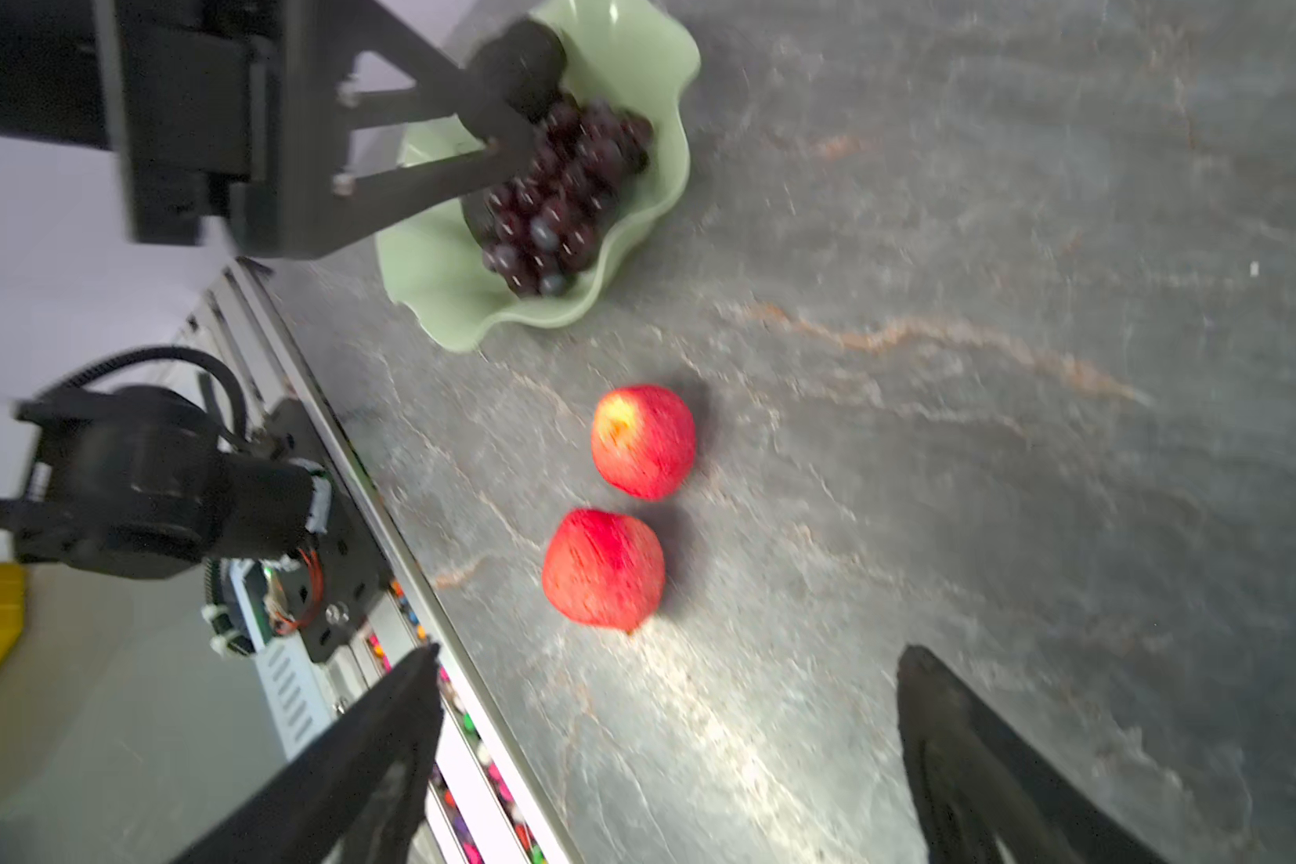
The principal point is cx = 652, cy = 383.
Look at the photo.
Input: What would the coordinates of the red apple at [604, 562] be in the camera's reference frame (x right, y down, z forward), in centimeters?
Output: [-2.6, 7.5, 22.8]
